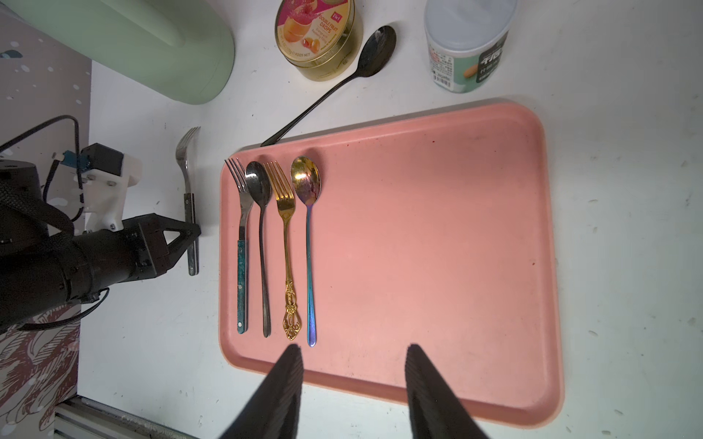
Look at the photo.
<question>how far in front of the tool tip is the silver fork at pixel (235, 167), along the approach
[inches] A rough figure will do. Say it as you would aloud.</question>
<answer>Eleven inches</answer>
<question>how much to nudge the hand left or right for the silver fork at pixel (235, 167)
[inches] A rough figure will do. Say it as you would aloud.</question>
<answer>Left by six inches</answer>
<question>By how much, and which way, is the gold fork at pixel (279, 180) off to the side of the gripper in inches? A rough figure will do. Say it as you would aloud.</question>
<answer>Left by four inches</answer>
